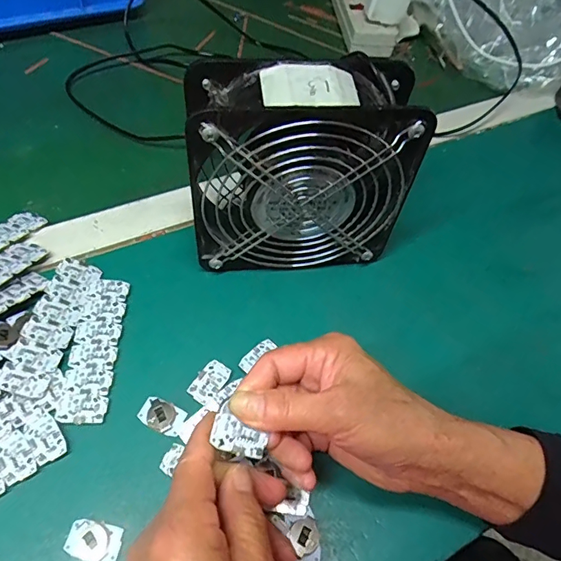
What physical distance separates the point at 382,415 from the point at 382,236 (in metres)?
0.170

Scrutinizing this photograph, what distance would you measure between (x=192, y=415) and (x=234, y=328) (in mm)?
76

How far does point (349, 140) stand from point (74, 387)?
0.761 ft

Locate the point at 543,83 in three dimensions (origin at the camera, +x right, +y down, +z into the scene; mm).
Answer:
(305, -228, 527)

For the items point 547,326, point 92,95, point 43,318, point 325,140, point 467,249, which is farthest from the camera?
point 92,95

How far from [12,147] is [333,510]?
1.388ft

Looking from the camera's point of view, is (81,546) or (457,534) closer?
(81,546)

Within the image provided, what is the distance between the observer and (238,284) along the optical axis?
0.359m

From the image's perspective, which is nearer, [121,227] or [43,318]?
[43,318]

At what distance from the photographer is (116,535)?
25.3 cm

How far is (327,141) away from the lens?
0.266m

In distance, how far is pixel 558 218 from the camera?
439mm

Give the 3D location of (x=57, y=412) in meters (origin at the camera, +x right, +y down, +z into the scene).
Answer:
(-0.140, 0.083, 0.284)

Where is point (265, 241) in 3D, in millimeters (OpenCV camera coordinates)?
(-11, -29, 337)

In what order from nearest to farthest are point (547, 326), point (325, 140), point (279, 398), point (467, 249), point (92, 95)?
point (279, 398), point (325, 140), point (547, 326), point (467, 249), point (92, 95)

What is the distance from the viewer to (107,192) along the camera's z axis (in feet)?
1.355

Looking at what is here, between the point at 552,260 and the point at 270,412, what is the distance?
12.26 inches

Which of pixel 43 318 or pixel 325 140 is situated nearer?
pixel 325 140

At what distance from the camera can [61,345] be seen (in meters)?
0.309

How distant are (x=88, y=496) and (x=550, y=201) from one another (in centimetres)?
46.8

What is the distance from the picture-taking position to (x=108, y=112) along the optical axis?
471 millimetres

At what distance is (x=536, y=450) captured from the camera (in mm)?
241

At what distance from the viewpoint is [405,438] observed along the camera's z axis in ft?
0.725
